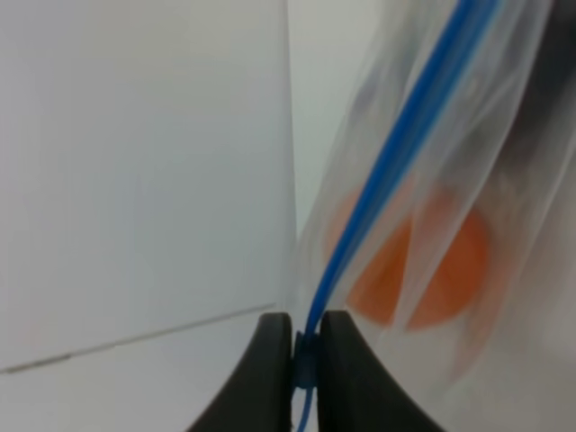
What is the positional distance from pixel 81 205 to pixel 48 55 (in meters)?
0.112

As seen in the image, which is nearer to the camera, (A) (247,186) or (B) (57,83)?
(B) (57,83)

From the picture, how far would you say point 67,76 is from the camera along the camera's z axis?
0.395 metres

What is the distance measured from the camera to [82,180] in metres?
0.421

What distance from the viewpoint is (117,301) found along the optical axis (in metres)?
0.462

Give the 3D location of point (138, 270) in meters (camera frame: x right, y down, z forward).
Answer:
(-0.124, 0.048, 0.458)

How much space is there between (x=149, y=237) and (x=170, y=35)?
0.159m

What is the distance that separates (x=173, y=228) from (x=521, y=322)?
10.98 inches

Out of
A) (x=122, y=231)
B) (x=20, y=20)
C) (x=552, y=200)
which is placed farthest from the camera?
(x=122, y=231)

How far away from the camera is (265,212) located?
0.483 metres

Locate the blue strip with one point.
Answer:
[397, 153]

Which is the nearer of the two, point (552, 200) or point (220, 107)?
point (552, 200)

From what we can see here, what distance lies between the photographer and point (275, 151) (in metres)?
0.475

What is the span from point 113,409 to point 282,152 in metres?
0.272

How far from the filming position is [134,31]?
1.316 ft

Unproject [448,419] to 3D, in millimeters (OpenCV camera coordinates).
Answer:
(98, 126, 336)

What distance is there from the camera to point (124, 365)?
1.588 ft

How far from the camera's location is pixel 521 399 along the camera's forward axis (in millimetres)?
295
